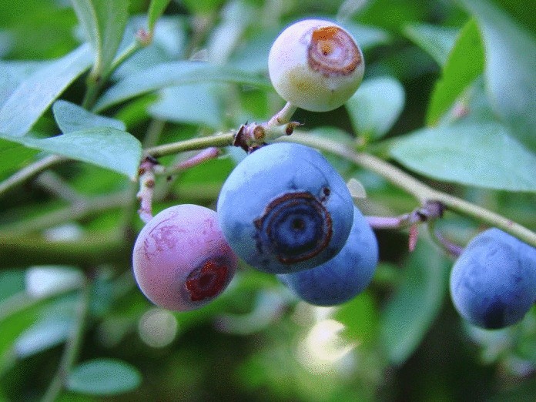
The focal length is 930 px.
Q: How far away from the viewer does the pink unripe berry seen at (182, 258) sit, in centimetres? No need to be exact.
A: Its depth is about 9 cm.
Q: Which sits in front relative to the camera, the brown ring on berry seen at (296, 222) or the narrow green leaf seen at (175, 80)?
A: That would be the brown ring on berry.
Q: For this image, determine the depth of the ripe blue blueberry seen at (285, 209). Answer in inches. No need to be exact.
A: Close to 3 in.
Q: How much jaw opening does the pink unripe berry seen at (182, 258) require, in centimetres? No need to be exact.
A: About 1 cm across.
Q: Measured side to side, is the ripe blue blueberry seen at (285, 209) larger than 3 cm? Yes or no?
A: no
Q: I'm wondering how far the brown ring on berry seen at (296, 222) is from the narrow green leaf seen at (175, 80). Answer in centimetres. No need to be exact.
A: Around 4 cm, point to point.
